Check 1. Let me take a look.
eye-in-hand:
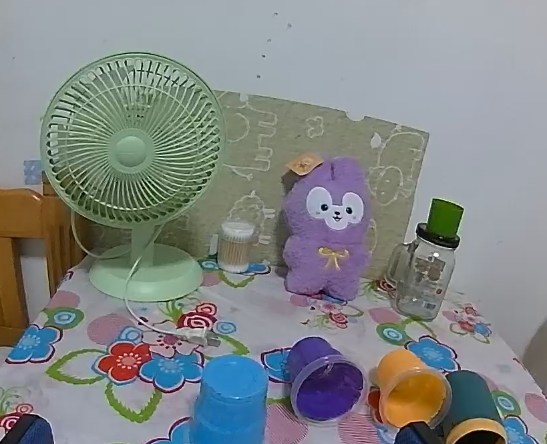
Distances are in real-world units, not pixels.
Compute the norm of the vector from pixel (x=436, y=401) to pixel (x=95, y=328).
approx. 15.8 inches
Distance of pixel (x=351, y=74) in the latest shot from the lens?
approx. 25.2 inches
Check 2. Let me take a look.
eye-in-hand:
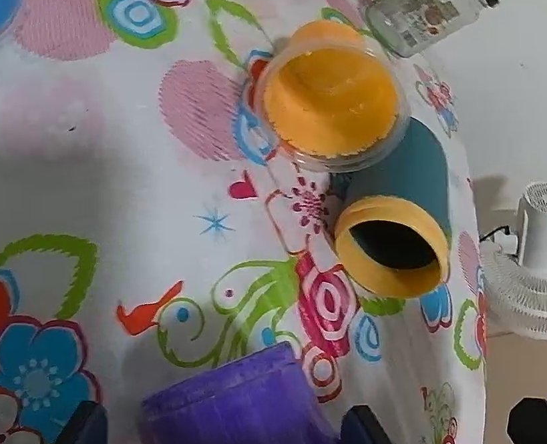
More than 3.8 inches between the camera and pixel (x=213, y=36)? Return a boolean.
true
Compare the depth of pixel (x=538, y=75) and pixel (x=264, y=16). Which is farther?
pixel (x=538, y=75)
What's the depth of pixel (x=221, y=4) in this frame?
approx. 9.6 inches
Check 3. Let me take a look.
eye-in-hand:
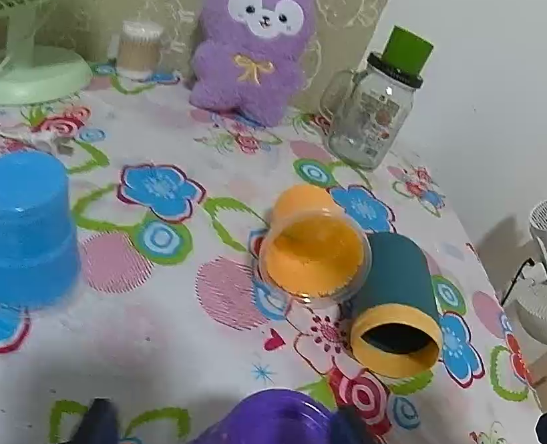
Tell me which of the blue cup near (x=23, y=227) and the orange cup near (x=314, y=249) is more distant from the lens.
the orange cup
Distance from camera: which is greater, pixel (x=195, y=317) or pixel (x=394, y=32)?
pixel (x=394, y=32)
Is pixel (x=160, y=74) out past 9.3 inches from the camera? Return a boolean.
true
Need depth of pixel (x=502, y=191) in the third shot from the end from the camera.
approx. 28.6 inches
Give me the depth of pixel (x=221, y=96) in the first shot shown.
approx. 24.9 inches
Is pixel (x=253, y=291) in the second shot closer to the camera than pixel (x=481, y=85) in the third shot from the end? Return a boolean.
true
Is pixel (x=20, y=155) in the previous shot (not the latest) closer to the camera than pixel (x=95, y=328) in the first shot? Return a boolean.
true
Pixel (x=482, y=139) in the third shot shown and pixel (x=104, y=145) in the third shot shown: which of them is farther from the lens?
pixel (x=482, y=139) in the third shot shown
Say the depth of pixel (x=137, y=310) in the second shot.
approx. 5.5 inches
